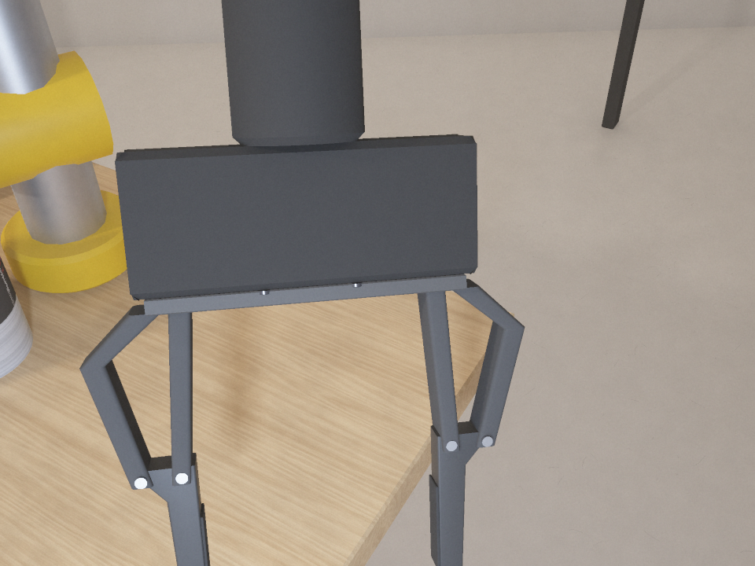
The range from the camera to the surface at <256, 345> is 556 millimeters.
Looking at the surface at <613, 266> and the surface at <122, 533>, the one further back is the surface at <613, 266>.
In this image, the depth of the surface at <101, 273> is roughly 600 millimeters.
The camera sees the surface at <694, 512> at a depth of 1378 millimeters.
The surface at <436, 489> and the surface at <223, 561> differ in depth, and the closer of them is the surface at <436, 489>.
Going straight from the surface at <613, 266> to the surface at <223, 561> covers 1651 millimeters.
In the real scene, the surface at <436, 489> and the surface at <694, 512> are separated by 1242 millimeters, point to point.
